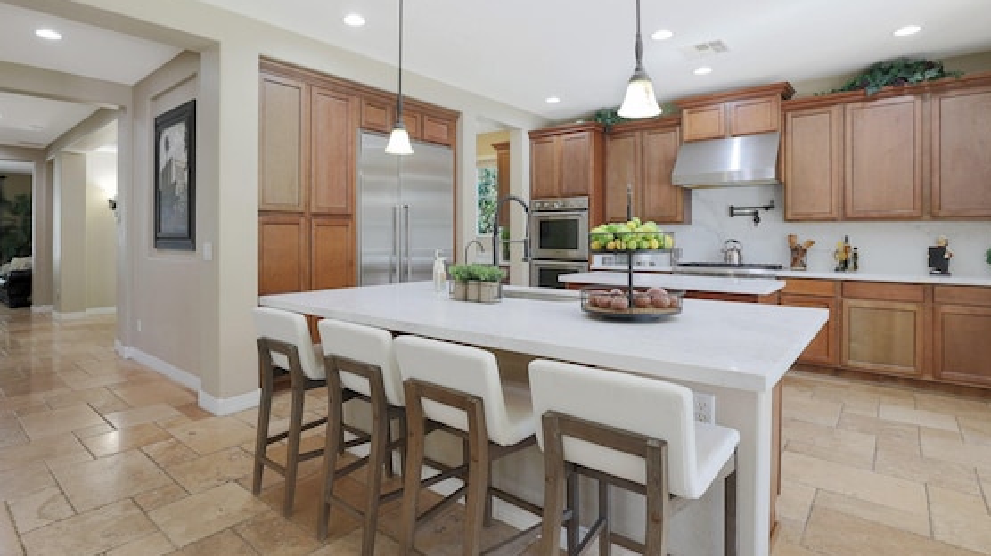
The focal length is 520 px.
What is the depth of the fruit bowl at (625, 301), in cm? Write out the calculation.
Edges: (580, 303), (683, 303)
Physical size ≈ 38.4 cm
Apparent size = 683 − 580 = 103 px
Depth = focal length × physical size ÷ apparent size = 520 × 38.4 ÷ 103 = 193.9 cm
